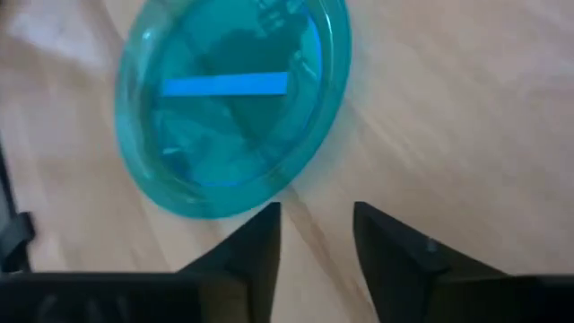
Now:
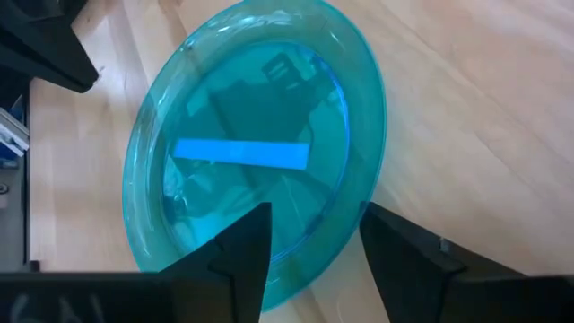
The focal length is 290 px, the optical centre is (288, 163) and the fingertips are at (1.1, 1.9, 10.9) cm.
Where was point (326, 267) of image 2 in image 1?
[303, 167]
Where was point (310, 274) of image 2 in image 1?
[293, 178]
